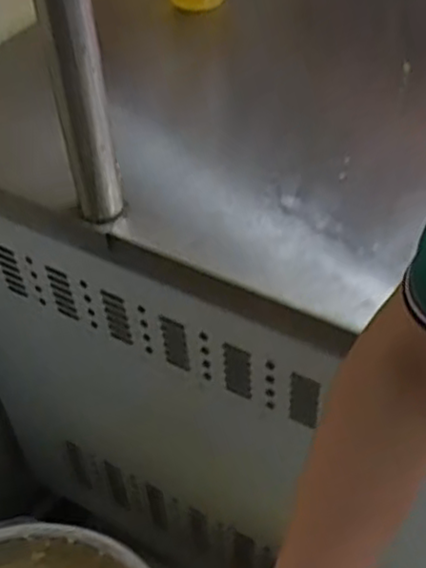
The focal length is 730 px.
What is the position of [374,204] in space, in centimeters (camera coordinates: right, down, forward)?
(13.7, -6.5, 62.6)

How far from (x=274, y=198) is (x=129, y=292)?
163 mm

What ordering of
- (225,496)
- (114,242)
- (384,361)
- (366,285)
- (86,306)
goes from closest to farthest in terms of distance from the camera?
(384,361), (366,285), (114,242), (86,306), (225,496)

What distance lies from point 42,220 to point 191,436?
29.5 centimetres

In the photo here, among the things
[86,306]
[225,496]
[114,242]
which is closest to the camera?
[114,242]

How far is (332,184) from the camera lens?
0.662m

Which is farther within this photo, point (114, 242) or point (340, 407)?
point (114, 242)

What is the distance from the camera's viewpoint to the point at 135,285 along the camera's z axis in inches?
26.60

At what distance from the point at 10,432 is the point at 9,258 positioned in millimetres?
447

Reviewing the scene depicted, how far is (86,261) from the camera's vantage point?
27.57 inches

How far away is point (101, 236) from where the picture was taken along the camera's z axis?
0.637 metres

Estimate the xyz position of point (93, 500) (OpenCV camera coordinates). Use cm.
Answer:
(-17.9, 32.8, 107.7)

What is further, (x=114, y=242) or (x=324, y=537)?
(x=114, y=242)

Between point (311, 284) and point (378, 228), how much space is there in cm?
7.9

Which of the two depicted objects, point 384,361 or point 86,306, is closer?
point 384,361

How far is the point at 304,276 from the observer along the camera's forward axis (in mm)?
580

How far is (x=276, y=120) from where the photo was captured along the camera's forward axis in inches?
30.70

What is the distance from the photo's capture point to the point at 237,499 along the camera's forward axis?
32.97 inches

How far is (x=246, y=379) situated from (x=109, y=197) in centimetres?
20.6

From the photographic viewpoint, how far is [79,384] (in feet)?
3.029

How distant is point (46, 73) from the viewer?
868mm

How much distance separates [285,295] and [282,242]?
0.054 m

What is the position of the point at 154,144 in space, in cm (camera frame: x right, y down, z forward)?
(-6.1, -14.6, 81.5)
